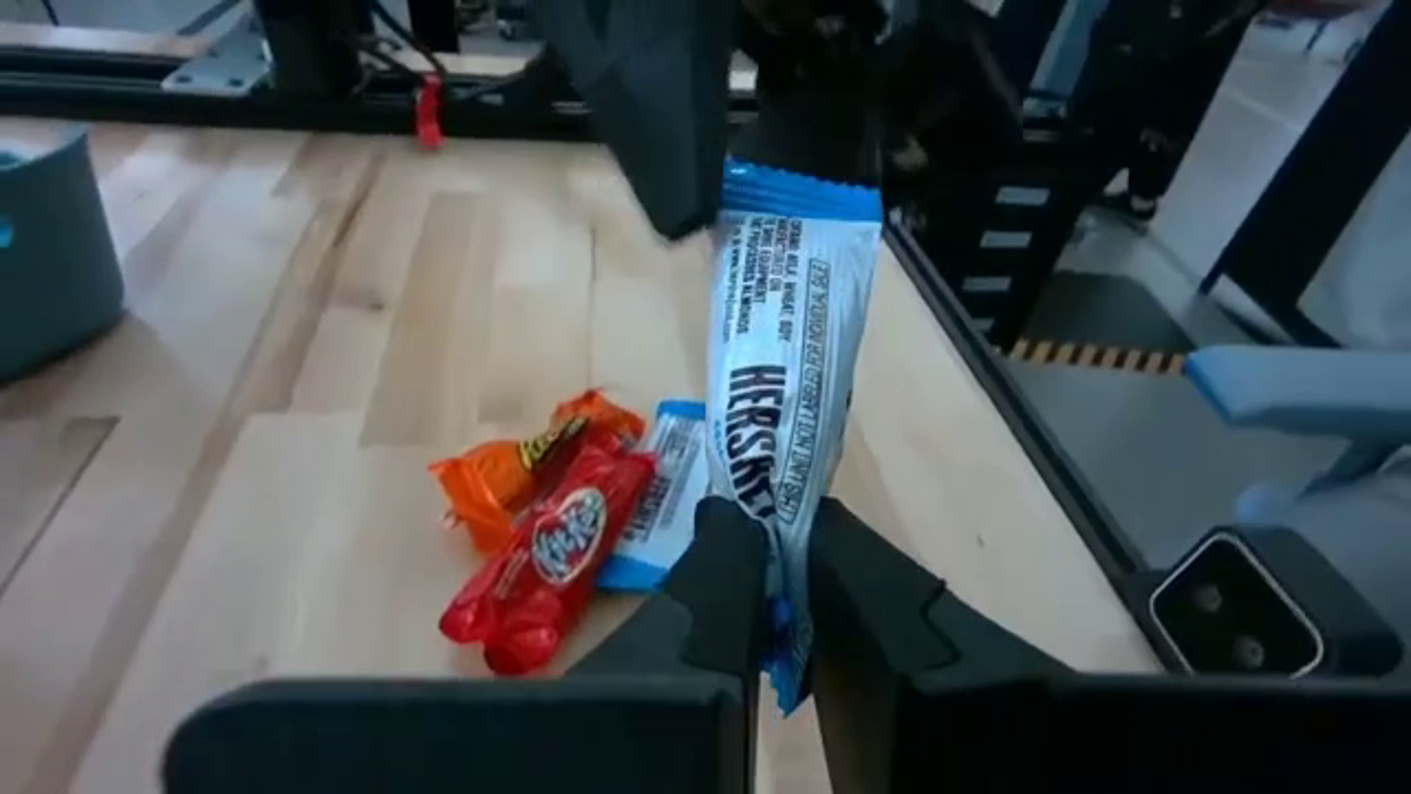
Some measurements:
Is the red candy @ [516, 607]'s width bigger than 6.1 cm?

No

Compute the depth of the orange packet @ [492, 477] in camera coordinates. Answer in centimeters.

Around 24.1 cm

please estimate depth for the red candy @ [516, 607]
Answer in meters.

Around 0.214 m

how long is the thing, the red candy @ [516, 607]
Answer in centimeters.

Around 8.4 cm

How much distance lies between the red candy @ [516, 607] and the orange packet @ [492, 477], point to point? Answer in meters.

Around 0.048 m

